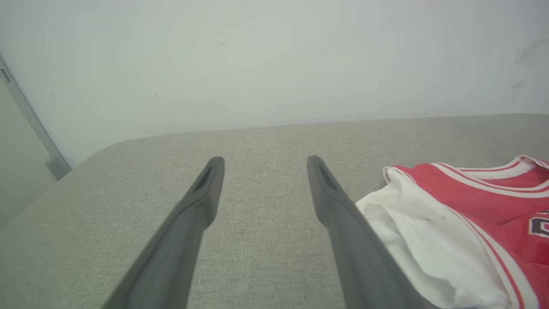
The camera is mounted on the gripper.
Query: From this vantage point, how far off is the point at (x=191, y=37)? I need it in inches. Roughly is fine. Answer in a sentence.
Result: The camera is separated from the point at (x=191, y=37) by 20 inches.
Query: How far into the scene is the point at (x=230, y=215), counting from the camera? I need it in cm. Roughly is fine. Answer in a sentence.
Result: From where the picture was taken, the point at (x=230, y=215) is about 24 centimeters away.
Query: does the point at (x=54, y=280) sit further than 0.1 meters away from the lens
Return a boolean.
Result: true
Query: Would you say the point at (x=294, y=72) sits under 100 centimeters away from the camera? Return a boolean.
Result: true
